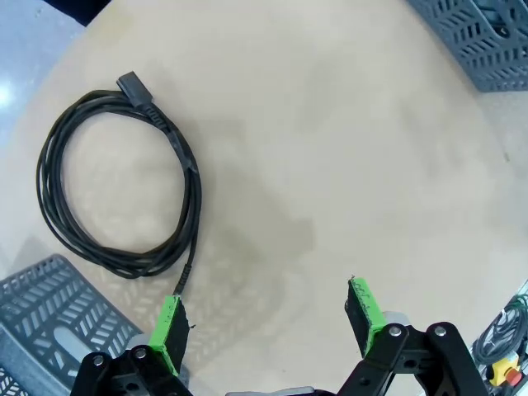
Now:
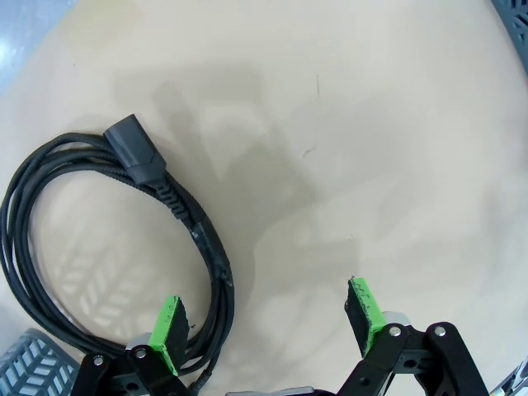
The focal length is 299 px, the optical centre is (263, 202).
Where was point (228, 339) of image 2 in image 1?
[203, 233]
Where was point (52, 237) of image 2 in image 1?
[77, 166]
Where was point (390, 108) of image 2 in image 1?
[294, 51]
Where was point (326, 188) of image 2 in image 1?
[256, 106]
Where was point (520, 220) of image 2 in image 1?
[445, 128]
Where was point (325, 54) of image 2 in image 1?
[244, 26]
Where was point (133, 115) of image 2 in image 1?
[133, 72]
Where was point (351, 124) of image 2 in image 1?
[267, 64]
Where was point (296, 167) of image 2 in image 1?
[234, 94]
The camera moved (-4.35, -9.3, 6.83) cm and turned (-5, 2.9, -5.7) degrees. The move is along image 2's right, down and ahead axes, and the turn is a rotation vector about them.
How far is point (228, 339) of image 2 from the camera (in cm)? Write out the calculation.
In image 1: (203, 233)
Lens distortion: too large to triangulate
Depth ≈ 18.5 cm
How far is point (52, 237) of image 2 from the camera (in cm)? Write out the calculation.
In image 1: (77, 166)
Lens distortion: too large to triangulate
Depth ≈ 15.5 cm
